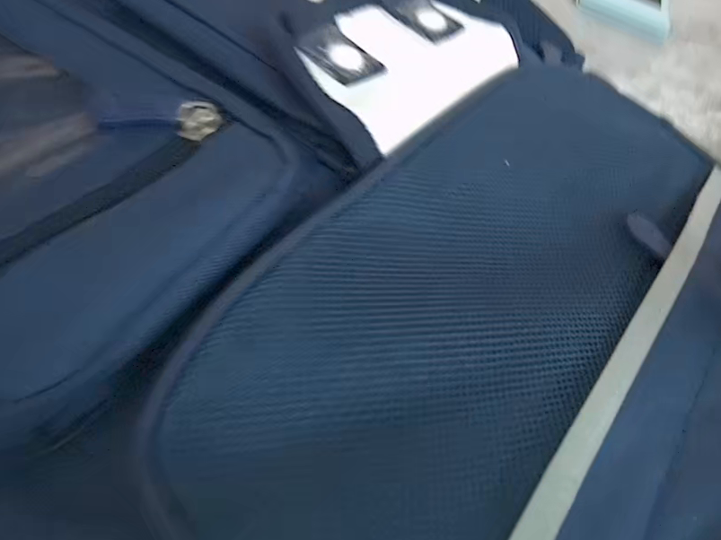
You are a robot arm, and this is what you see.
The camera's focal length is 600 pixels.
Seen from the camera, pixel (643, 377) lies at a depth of 172 millimeters.
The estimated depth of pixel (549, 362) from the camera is 175 millimeters.
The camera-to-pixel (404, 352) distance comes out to 175 millimeters.
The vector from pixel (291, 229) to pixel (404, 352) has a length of 60 millimeters.
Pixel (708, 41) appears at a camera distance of 447 millimeters.
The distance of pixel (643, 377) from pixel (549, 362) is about 30 millimeters.
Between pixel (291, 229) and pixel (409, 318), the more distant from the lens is pixel (291, 229).
